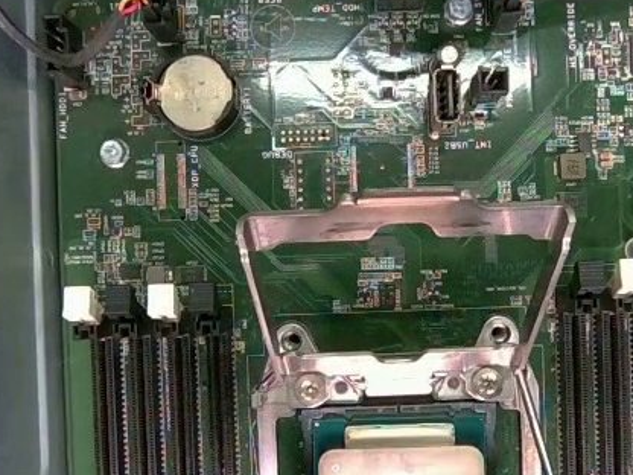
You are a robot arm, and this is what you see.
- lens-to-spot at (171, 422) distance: 16.1 centimetres
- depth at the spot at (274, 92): 16.8 centimetres
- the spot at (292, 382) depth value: 15.5 centimetres
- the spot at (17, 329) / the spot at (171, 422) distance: 4.5 centimetres
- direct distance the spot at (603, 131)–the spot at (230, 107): 10.0 centimetres
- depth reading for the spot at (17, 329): 15.3 centimetres
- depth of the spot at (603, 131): 15.9 centimetres
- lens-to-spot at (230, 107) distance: 16.3 centimetres
